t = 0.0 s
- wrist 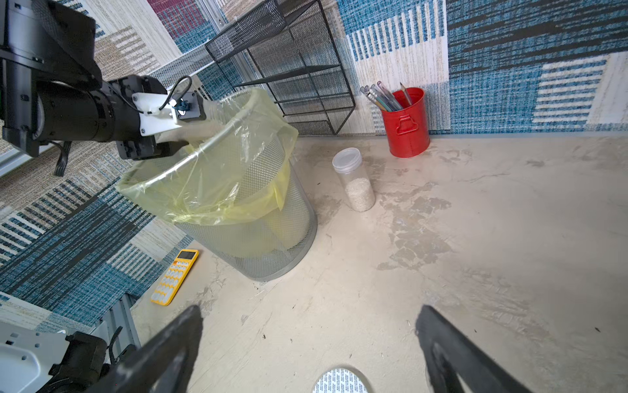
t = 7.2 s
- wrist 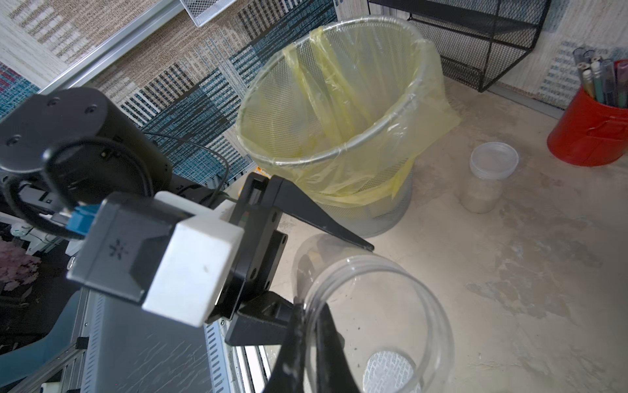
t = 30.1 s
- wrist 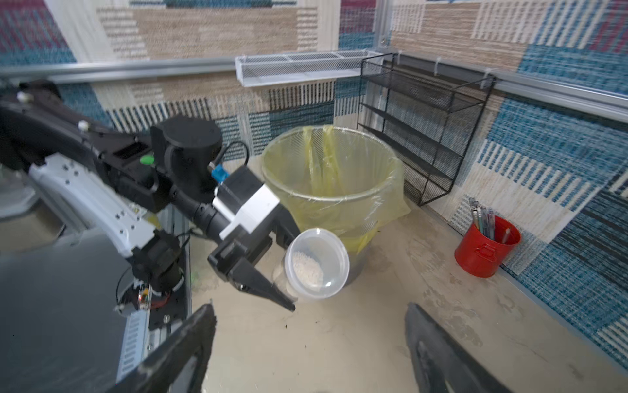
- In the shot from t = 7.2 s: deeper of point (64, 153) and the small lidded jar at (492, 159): the small lidded jar at (492, 159)
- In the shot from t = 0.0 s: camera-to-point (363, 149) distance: 62.5 centimetres
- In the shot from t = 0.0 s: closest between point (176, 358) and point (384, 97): point (176, 358)
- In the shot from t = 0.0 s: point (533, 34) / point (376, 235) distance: 40.4 centimetres
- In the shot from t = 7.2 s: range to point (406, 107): 21.5 centimetres
